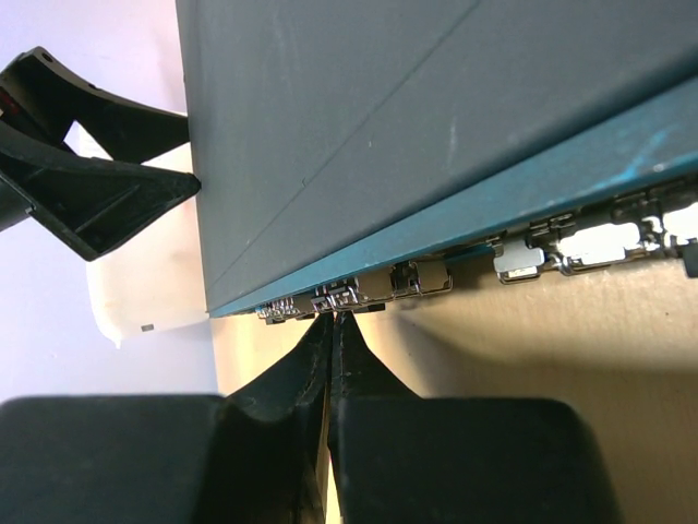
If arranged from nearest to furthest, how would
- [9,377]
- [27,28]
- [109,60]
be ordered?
[27,28], [109,60], [9,377]

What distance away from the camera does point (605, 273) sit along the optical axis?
0.244 ft

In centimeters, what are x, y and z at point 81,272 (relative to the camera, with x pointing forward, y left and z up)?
(74.3, 47.0, -1.3)

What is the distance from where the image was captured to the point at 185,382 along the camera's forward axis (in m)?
0.788

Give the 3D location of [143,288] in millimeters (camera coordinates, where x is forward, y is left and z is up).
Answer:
(527, 255, -29)

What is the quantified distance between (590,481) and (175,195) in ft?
0.962

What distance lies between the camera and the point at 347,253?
8.7 centimetres

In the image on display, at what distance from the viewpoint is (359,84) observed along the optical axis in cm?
7.6

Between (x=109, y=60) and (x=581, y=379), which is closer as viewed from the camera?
(x=581, y=379)

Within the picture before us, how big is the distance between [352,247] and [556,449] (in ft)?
0.188

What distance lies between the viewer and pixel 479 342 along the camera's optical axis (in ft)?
0.352

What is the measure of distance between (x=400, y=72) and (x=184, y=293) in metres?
0.554

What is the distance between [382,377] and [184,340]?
784mm

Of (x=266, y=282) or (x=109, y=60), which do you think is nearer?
(x=266, y=282)

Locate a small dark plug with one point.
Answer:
(338,297)

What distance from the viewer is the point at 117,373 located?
2.454 ft

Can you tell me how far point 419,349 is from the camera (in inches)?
5.30

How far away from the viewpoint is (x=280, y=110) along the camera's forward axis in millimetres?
119
